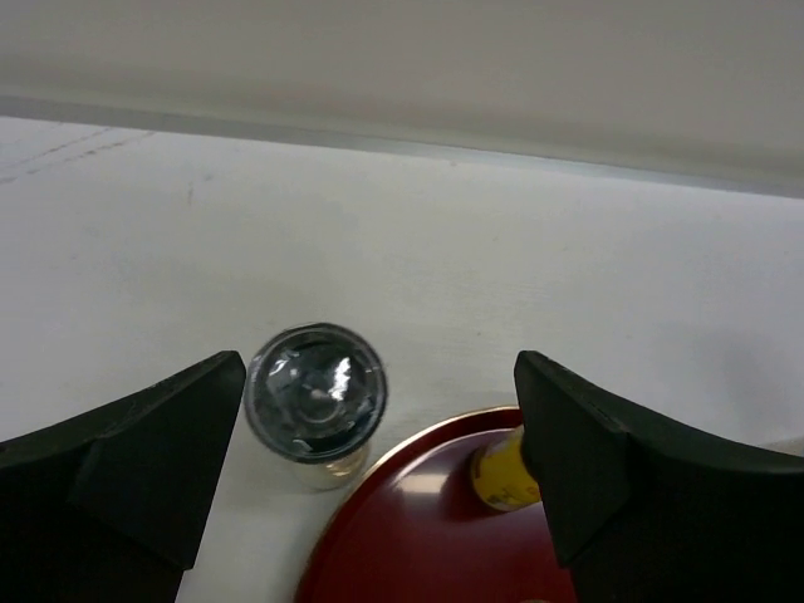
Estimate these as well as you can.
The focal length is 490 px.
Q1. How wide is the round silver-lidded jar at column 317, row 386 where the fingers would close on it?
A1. 6 centimeters

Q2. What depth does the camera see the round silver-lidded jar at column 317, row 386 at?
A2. 21 centimeters

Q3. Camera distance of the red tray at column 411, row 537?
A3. 31 centimeters

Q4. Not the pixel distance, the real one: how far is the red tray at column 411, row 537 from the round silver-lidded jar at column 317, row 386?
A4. 15 centimeters

